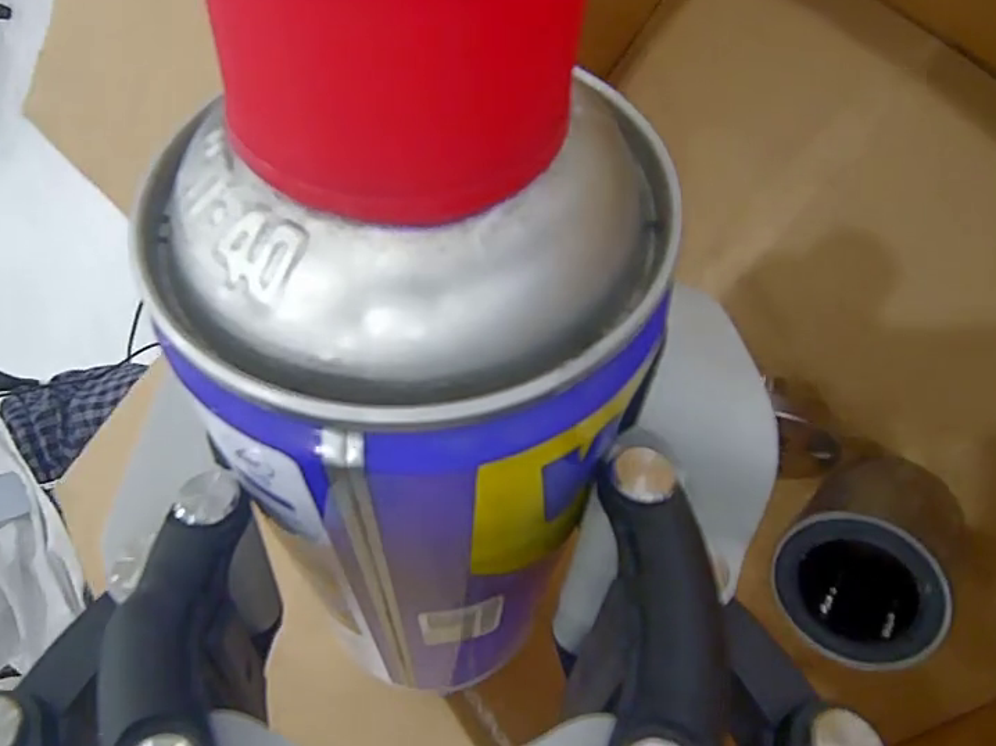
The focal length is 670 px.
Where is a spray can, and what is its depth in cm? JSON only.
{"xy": [408, 248], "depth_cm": 6.5}
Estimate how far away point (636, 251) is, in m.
0.074
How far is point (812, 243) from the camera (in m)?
0.262
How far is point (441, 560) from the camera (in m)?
0.089
